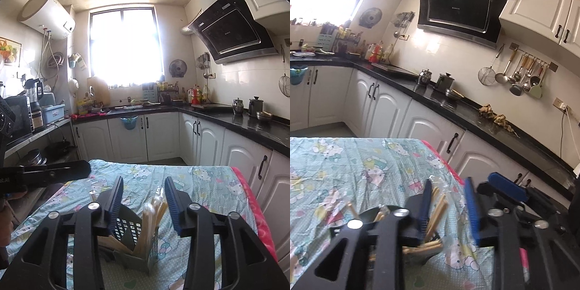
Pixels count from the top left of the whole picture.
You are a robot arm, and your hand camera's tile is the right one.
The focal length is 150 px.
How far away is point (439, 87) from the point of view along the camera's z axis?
1222mm

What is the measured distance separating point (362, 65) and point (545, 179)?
160.3cm

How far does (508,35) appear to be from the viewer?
3.035 feet

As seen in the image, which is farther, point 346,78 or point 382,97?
point 346,78

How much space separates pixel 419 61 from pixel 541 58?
1.182 m

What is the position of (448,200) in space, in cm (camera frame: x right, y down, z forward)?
(4.3, 17.6, 46.9)

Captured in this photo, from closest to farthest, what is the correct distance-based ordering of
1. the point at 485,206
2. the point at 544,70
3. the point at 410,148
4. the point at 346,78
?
the point at 485,206 → the point at 410,148 → the point at 544,70 → the point at 346,78

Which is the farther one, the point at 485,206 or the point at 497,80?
the point at 497,80

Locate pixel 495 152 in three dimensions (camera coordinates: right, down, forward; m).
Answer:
(0.298, 0.038, 0.723)

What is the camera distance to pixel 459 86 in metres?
1.305

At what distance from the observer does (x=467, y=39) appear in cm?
115.8

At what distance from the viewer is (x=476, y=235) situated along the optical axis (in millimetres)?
71

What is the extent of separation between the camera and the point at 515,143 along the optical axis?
79.2cm

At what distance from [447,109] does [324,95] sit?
3.829 ft

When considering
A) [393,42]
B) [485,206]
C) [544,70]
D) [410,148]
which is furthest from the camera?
[393,42]

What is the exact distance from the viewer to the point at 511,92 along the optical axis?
1.088m

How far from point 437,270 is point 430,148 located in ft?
1.801

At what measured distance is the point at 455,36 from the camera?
121.1 centimetres

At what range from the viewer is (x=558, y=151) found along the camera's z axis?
96.4cm

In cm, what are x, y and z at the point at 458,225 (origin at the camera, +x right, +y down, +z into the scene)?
(6.6, 23.2, 39.8)

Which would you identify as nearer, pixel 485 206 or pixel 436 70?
pixel 485 206

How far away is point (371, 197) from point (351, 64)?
133.8cm

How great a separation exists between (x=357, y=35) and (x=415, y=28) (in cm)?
71.3
